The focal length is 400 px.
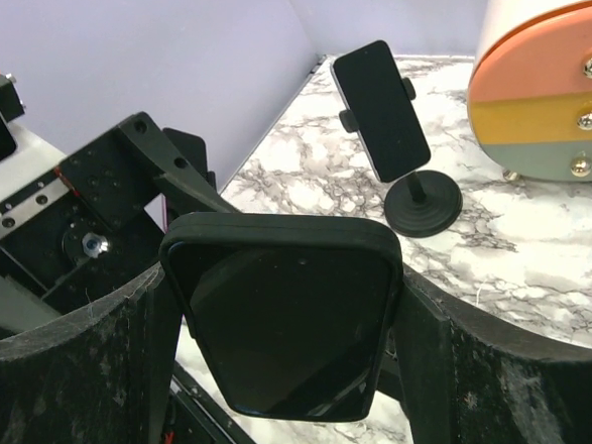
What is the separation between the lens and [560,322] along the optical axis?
42.5cm

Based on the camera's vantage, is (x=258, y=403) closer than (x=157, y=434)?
No

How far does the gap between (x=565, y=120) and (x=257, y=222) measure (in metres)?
0.423

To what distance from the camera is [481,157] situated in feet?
1.907

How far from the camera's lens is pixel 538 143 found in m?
0.445

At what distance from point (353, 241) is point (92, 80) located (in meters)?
0.682

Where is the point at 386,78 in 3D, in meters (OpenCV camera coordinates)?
(0.098, -0.155, 0.423)

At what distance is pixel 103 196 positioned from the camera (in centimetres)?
23.4

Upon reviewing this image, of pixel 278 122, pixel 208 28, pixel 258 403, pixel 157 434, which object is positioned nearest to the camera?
pixel 157 434

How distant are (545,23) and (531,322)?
1.006 ft

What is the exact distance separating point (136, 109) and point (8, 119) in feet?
1.761

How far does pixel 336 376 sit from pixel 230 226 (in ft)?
0.269

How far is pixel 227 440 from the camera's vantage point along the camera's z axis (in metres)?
0.532

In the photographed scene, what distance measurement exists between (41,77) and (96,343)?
0.666 metres

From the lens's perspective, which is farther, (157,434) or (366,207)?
(366,207)

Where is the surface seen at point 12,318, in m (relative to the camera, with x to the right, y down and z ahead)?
(-0.128, 0.044, 0.178)

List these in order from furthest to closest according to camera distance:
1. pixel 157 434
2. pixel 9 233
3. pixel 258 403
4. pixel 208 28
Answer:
1. pixel 208 28
2. pixel 9 233
3. pixel 258 403
4. pixel 157 434

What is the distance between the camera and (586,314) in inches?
16.42

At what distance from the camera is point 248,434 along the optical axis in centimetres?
52.2

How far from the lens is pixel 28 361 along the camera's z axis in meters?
0.062

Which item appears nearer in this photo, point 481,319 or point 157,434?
point 481,319

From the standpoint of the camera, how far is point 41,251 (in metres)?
0.221

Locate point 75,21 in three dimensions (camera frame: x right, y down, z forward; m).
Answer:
(-0.341, -0.309, 0.605)
